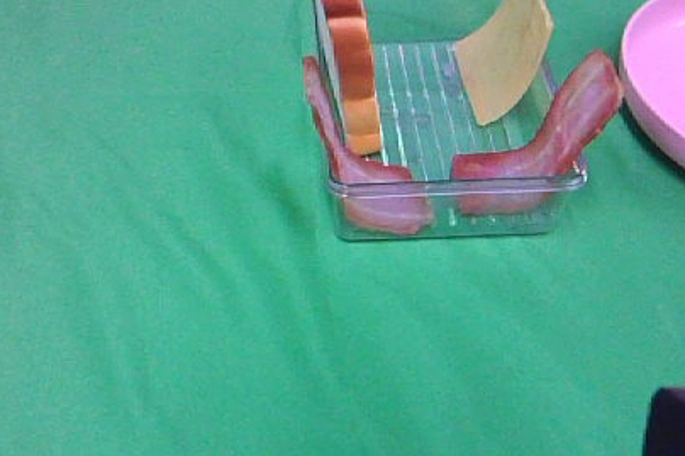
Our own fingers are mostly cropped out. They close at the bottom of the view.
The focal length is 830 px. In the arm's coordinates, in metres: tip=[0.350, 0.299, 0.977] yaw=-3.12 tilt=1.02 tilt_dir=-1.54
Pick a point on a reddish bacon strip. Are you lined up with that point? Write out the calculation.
Reddish bacon strip: pixel (587, 100)
Where the gripper would land if it went straight down: below the image
Error right in the image ≈ 0.148 m
Error up in the image ≈ 0.267 m
Image right, in the arm's axes = (cos(yaw), sin(yaw)) = (cos(-3.12), sin(-3.12)) = (-1.000, -0.022)
Image up, in the arm's axes = (-sin(yaw), cos(yaw)) = (0.022, -1.000)
Move = error right · image right + error up · image up = 0.148 · (-1.000, -0.022) + 0.267 · (0.022, -1.000) = (-0.142, -0.270) m
Target = tip + move = (0.350, 0.299) + (-0.142, -0.270) = (0.208, 0.029) m
Distance to move = √((-0.142)² + (-0.270)²) = 0.305 m
Lined up (within 0.02 m)? 0.305 ≥ 0.02, so no
